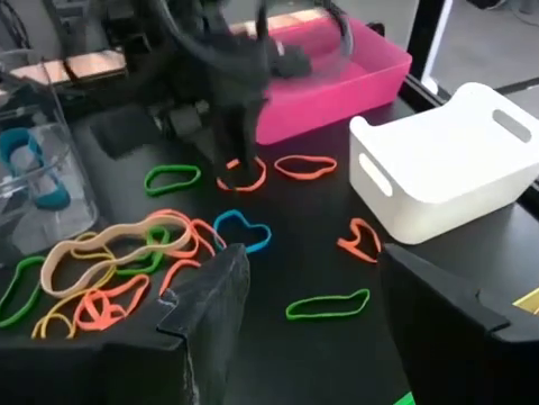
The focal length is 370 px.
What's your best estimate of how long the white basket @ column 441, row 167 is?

About 211 millimetres

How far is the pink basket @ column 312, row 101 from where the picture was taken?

About 475 millimetres

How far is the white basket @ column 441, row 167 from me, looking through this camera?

About 456 millimetres

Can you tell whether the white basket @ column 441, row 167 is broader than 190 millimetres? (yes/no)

No

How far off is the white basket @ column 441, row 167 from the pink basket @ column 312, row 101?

About 183 millimetres

